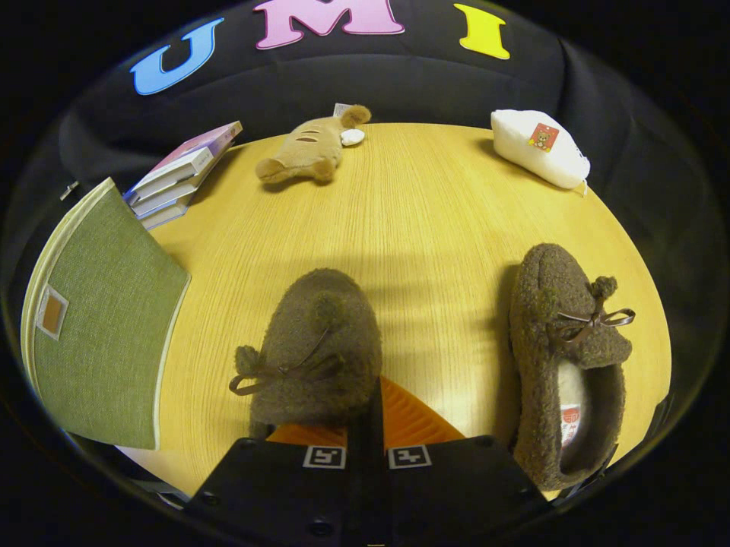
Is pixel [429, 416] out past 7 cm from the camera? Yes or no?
yes
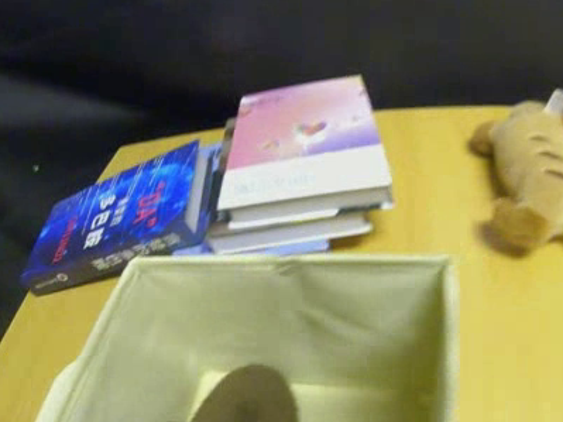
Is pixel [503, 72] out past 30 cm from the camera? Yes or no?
yes
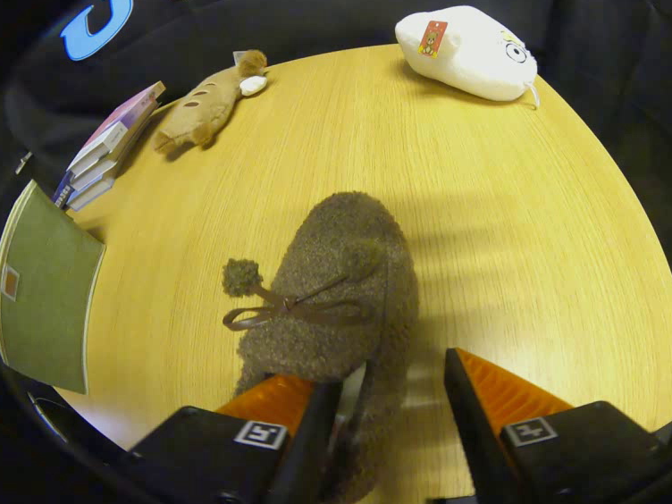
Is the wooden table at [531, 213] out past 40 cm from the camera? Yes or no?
no
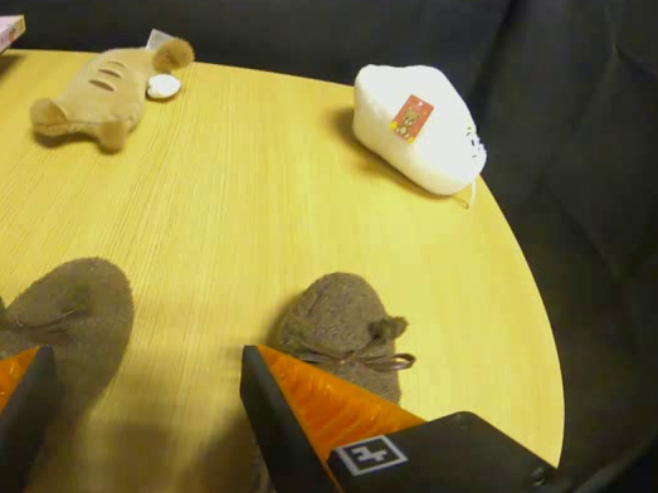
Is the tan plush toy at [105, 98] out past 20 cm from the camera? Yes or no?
yes
